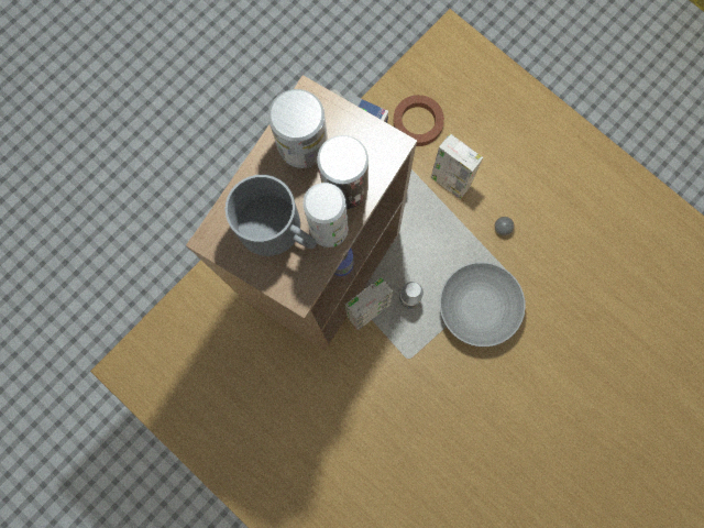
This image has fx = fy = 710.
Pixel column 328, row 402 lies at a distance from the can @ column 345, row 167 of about 0.71 meters.
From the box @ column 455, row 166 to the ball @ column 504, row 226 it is 0.19 meters.
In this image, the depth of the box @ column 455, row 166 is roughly 1.42 meters.
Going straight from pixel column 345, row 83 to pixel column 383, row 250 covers 1.04 meters.
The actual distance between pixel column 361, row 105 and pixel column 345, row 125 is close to 0.52 meters.
